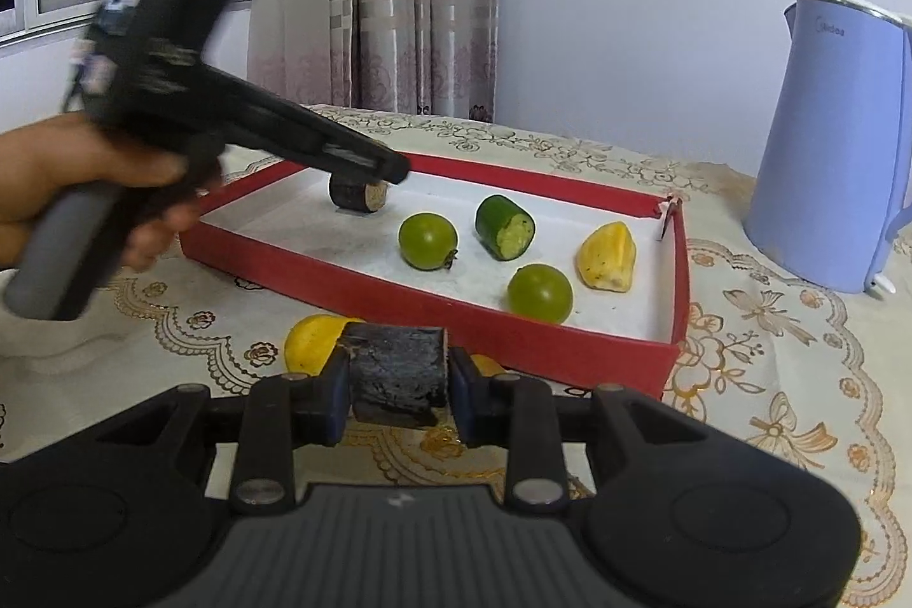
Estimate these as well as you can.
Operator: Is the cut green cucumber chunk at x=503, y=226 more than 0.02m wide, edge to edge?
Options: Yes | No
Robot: Yes
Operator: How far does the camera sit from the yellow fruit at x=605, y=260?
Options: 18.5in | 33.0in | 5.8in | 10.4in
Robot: 10.4in
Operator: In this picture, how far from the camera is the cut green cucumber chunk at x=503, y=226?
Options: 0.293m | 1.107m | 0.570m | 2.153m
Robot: 0.293m
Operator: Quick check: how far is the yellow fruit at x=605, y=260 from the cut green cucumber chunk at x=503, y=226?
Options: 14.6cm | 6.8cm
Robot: 6.8cm
